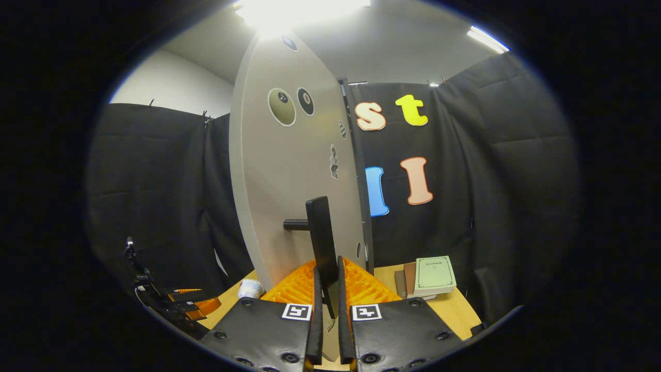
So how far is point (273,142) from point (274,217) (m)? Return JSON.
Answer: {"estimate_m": 0.071}
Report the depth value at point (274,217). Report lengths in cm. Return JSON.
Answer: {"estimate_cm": 12.3}
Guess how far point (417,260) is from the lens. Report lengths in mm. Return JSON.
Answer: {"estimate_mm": 639}
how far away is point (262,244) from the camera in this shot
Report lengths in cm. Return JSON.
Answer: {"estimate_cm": 10.4}
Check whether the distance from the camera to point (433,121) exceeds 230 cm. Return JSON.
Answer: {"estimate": false}
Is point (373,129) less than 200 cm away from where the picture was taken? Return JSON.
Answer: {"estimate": true}
